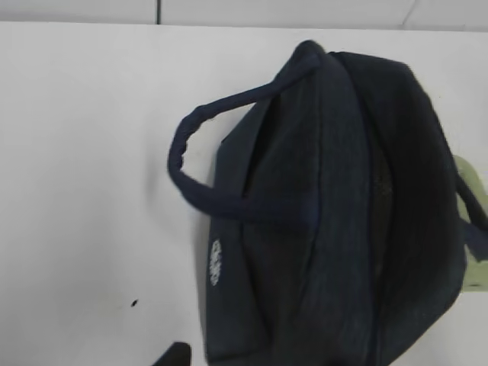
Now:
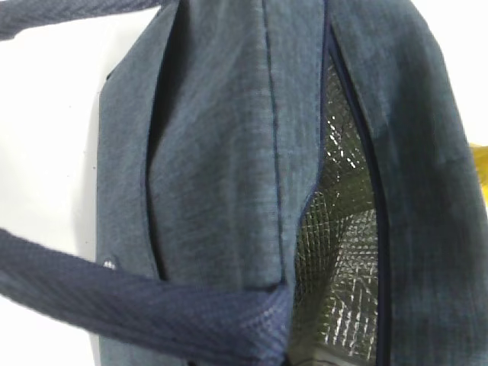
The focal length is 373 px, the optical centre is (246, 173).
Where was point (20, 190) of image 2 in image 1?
[164, 186]
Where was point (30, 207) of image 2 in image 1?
[168, 198]
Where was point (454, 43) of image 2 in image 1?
out of view
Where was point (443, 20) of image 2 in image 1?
out of view
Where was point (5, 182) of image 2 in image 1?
[156, 180]
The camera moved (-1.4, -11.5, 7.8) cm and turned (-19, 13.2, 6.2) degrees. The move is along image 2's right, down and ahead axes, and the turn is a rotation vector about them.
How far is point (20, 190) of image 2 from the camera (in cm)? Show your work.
Match in image 1: (164, 186)
Lens distortion: small
With the camera's turn undone = (164, 186) rotated by (19, -13.2, -6.2) degrees = (56, 70)
Disparity in y = 70 - 190 = -120 px
Pixels from centre = 70 - 173 = -103 px
Depth = (focal length * move down - pixels from centre * move ahead) / disparity = (373 * (-11.5) - (-103) * 7.8) / (-120) = (-4289.5 - (-803.4)) / (-120) = -3486.1 / (-120) = 29.1 cm
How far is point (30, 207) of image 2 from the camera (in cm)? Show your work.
Match in image 1: (168, 198)
Lens distortion: small
With the camera's turn undone = (168, 198) rotated by (19, -13.2, -6.2) degrees = (64, 83)
Disparity in y = 83 - 207 = -124 px
Pixels from centre = 83 - 173 = -90 px
Depth = (focal length * move down - pixels from centre * move ahead) / disparity = (373 * (-11.5) - (-90) * 7.8) / (-124) = (-4289.5 - (-702)) / (-124) = -3587.5 / (-124) = 28.9 cm
